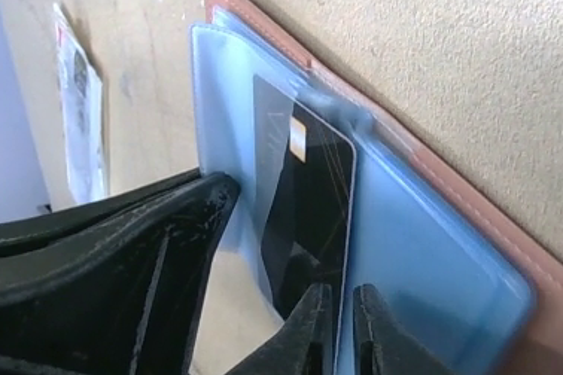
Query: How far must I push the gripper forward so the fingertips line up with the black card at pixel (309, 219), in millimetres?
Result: The black card at pixel (309, 219) is 34 millimetres ahead.
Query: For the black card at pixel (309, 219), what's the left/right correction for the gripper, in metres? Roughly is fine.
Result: Roughly 0.01 metres left.
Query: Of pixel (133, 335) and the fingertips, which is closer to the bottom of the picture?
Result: Pixel (133, 335) is closer to the bottom edge than the fingertips.
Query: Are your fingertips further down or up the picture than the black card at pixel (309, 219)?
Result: The fingertips are further down in the picture.
